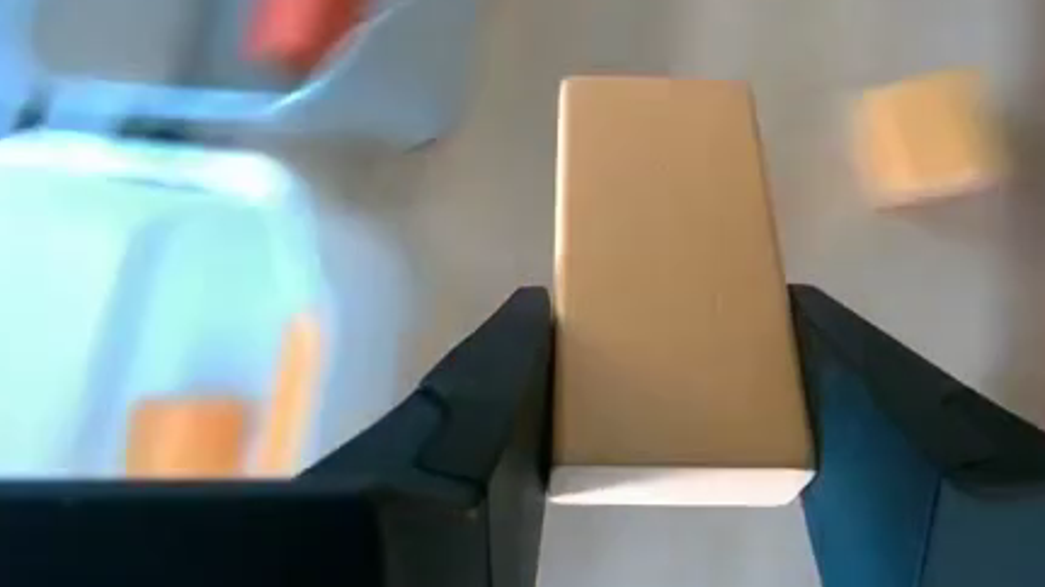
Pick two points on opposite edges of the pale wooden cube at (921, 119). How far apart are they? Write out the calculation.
Real span ≈ 3.4 cm
Endpoints: (913, 77), (937, 196)
Span in pixels = √((937 - 913)² + (196 - 77)²) = 121 px
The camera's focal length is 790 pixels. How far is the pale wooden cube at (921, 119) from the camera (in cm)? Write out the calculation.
Depth = focal length × real span / span in pixels = 790 × 3.4 / 121 = 22.2 cm
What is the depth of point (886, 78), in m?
0.25
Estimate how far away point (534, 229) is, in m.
0.28
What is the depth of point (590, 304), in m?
0.10
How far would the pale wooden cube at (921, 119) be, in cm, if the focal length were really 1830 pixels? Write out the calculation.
Depth = focal length × real span / span in pixels = 1830 × 3.4 / 121 = 51.4 cm
